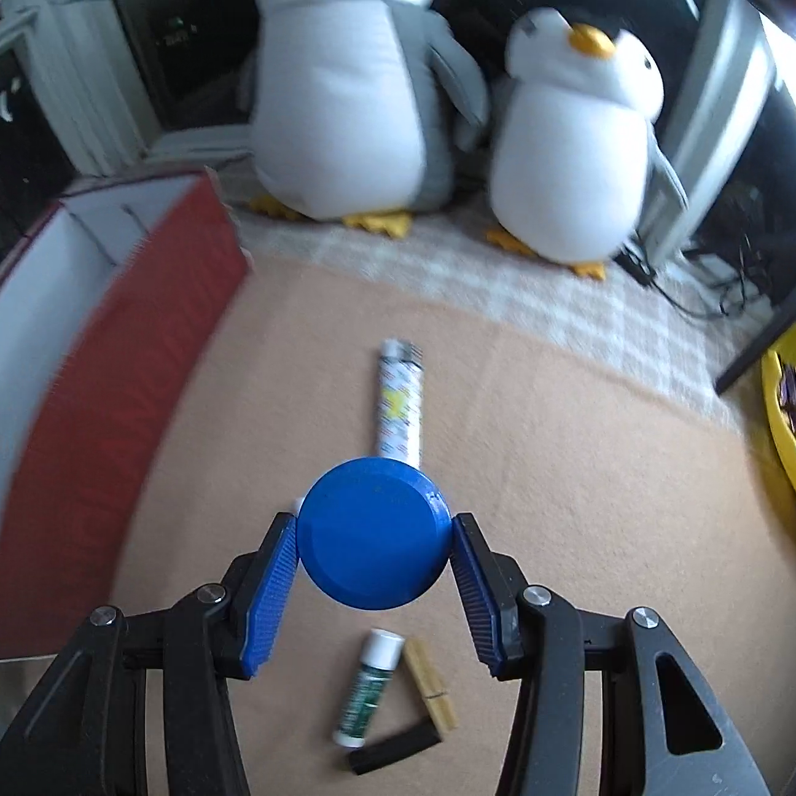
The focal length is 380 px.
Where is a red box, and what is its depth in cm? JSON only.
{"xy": [113, 415], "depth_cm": 17.6}
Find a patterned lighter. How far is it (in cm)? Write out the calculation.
Position in the image: (400, 403)
Edge pixels: (376, 402), (422, 404)
Size in pixels = sqrt((422 - 376)**2 + (404 - 402)**2) = 46 px
Actual size ~ 2.6 cm
Distance = focal length * actual size / size in pixels = 380 * 2.6 / 46 = 21.5 cm
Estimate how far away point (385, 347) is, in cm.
23.5
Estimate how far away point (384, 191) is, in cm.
25.2
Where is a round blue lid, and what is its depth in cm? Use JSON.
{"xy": [371, 532], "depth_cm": 11.0}
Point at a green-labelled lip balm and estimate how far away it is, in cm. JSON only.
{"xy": [368, 689], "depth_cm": 15.9}
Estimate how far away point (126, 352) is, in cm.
17.4
